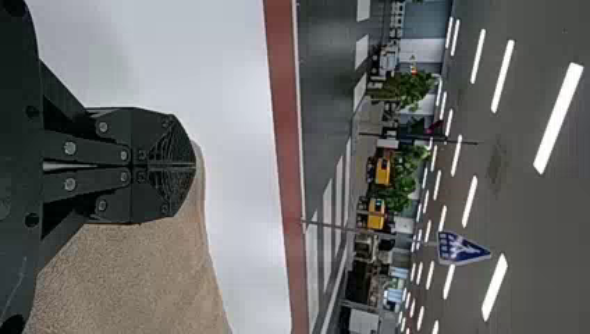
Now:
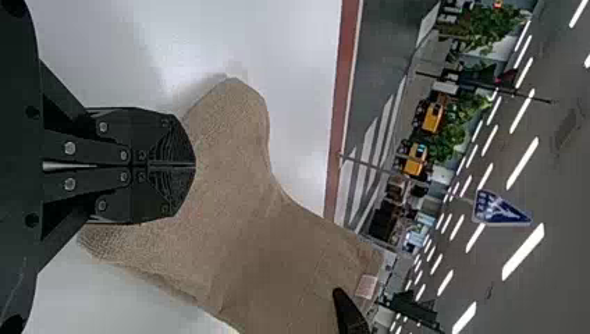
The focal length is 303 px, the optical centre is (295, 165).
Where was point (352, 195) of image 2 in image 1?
[322, 260]
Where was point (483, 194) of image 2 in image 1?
[443, 234]
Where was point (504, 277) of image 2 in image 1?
[485, 318]
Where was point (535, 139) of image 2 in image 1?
[473, 178]
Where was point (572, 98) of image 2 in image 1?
[491, 138]
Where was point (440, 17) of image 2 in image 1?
[369, 85]
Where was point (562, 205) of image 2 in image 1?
[514, 233]
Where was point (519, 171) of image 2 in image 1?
[469, 209]
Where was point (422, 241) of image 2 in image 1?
[401, 296]
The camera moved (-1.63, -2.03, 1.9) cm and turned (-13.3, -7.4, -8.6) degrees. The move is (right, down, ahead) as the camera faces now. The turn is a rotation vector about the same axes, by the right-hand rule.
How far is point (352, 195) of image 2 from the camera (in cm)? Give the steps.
Match in image 1: (322, 260)
Lens distortion: small
Without the rotation = (322, 260) rotated by (13.3, 7.4, 8.6) degrees = (351, 194)
Parallax in x = 351 - 352 = -1 px, too small to triangulate
Depth by eye: about 541.4 cm
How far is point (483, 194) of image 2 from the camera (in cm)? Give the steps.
Match in image 1: (443, 234)
Lens distortion: small
Without the rotation = (443, 234) rotated by (13.3, 7.4, 8.6) degrees = (481, 190)
Parallax in y = 190 - 194 = -4 px, too small to triangulate
Depth by eye: about 316.4 cm
